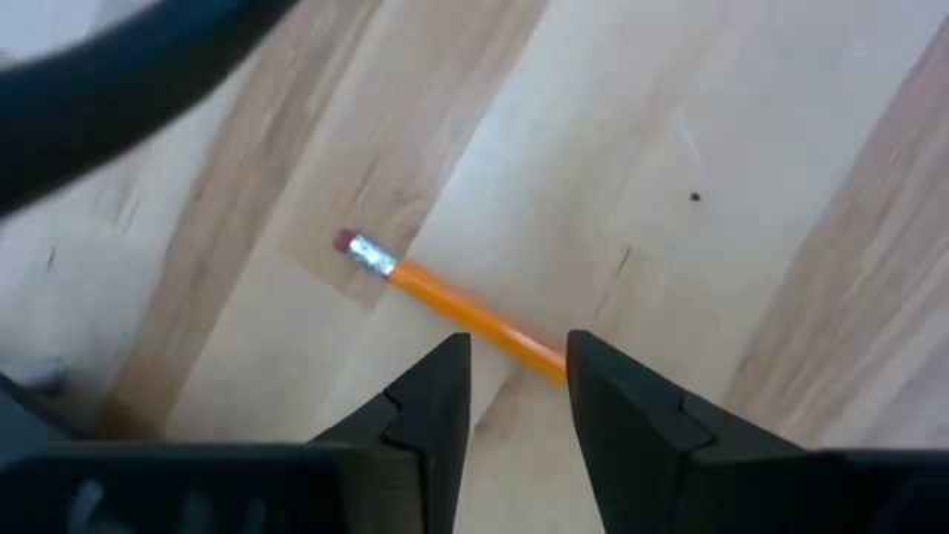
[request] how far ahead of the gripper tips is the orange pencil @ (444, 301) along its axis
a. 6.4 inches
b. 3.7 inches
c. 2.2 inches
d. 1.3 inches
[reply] d
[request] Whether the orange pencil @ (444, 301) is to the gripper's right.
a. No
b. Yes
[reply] a
